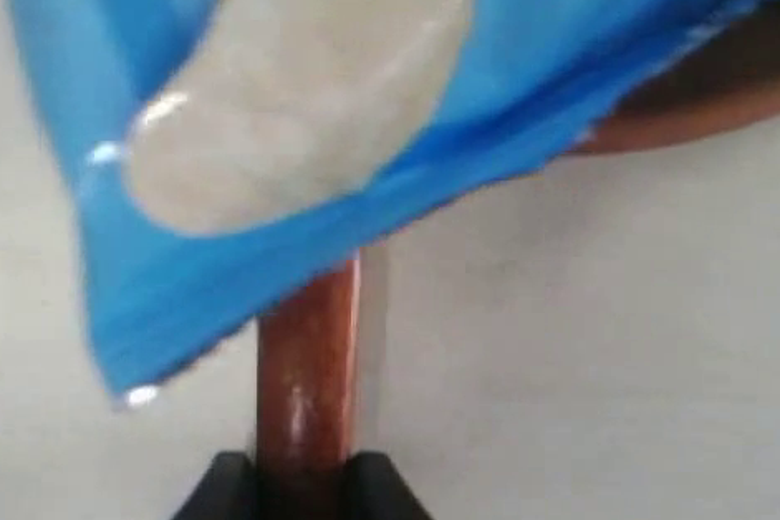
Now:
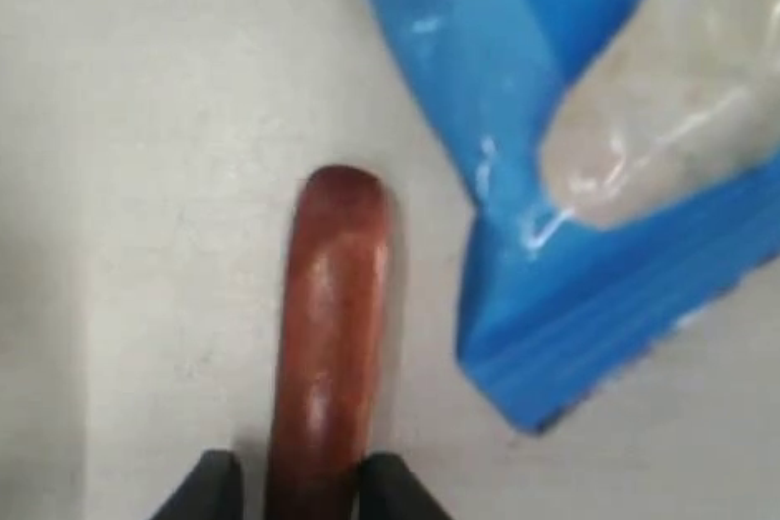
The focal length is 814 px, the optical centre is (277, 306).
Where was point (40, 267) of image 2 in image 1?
out of view
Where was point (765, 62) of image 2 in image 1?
[308, 98]
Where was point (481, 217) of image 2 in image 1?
[80, 214]
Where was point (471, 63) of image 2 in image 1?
[76, 80]
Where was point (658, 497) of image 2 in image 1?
hidden
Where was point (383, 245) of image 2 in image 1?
hidden
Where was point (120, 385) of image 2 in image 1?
out of view
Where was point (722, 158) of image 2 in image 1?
[285, 176]
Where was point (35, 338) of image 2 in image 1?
out of view
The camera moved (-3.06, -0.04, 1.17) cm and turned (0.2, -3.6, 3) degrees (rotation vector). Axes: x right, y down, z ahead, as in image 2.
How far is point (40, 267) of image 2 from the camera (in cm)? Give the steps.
Same point in image 1: out of view, so can't triangulate
Depth by eye ≈ 13.5 cm
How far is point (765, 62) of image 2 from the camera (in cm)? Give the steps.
Same point in image 1: (308, 98)
Lens distortion: small
Corrected for the turn = (308, 98) rotated by (-0.2, 3.6, -3) degrees = (348, 98)
Disparity in x = 348 − 765 = -417 px
Pixels from centre = 348 − 277 = 71 px
Depth = (focal length × move right − pixels from centre × move ahead) / disparity = (814 × (-3.06) − 71 × 1.17) / (-417) = (-2490.84 − 83.07) / (-417) = -2573.91 / (-417) = 6.2 cm
